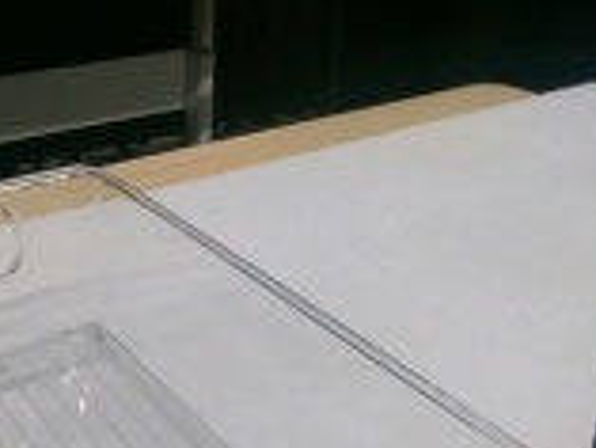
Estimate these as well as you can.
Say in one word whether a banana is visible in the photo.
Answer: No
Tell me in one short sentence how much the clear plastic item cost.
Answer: I can't tell its price from a photo.
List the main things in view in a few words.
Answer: Clear plastic item, white sheet, wooden-coloured board, grey frame
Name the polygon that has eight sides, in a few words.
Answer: An octagon
how far away is the tray at (457, 419) from point (449, 13)
(Unit: centimeters) No need to be exact. Just the number.
Answer: 137
